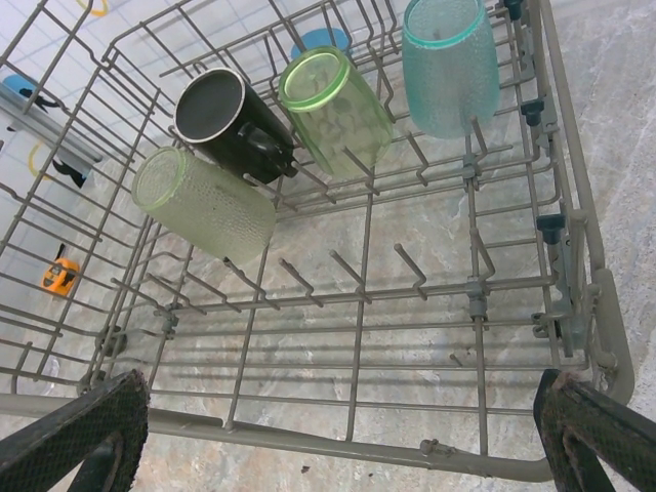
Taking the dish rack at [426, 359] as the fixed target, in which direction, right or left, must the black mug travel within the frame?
Right.
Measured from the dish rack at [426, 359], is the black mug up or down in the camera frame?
Up.
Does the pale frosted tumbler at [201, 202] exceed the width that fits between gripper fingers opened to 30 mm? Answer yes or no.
Yes.
